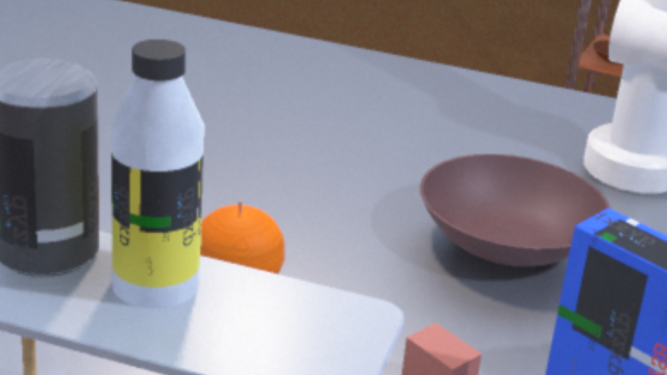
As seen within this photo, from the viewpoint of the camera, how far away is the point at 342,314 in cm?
70.8

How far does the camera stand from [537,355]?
0.909m

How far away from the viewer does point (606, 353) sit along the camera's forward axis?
28.77 inches

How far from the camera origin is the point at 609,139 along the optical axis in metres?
1.182

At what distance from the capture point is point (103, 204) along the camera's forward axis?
105.7 cm

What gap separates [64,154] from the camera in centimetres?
67.8

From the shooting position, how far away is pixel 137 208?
0.665 meters

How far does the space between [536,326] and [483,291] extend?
0.192 feet

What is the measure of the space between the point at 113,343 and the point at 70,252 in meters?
0.077

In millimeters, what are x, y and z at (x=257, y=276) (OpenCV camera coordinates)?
(-48, 56, 737)

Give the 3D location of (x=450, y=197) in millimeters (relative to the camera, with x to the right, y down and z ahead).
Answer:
(109, 9, 1080)

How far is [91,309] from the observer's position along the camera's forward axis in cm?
69.2
